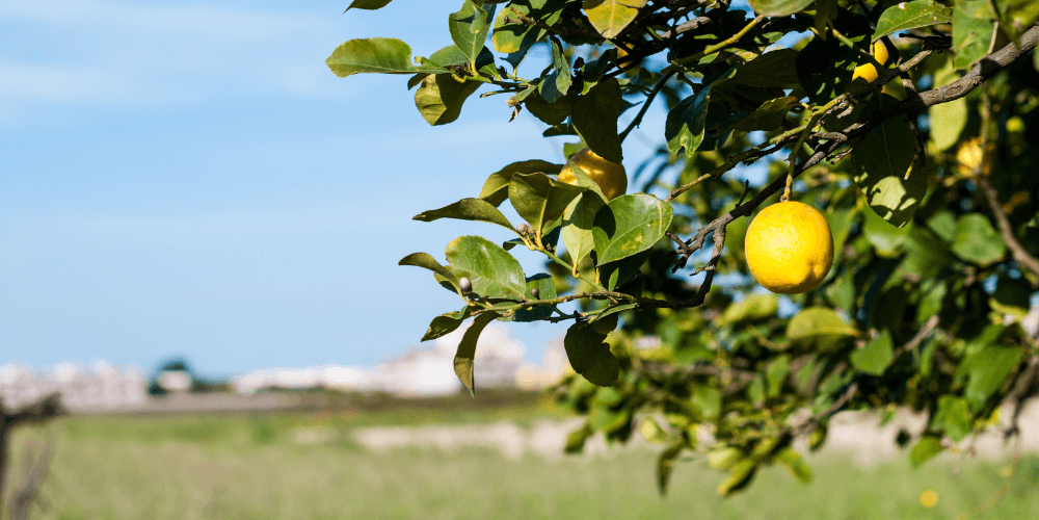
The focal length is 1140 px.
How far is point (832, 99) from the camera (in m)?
0.84
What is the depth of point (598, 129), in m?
0.86
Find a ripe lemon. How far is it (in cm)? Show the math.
Pixel: (789, 248)
Opposite edges: (788, 201), (791, 293)
Apparent size = sqrt((791 - 788)^2 + (293 - 201)^2) = 92 px
True size: about 6.8 cm
Depth = focal length * true size / apparent size = 1140 * 6.8 / 92 = 84.3 cm
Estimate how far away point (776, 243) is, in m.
0.83
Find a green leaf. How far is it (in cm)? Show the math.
Pixel: (888, 167)
Opposite edges: (876, 96), (899, 227)
Apparent size = sqrt((899 - 876)^2 + (227 - 96)^2) = 133 px
True size: about 10.6 cm
Depth = focal length * true size / apparent size = 1140 * 10.6 / 133 = 90.9 cm
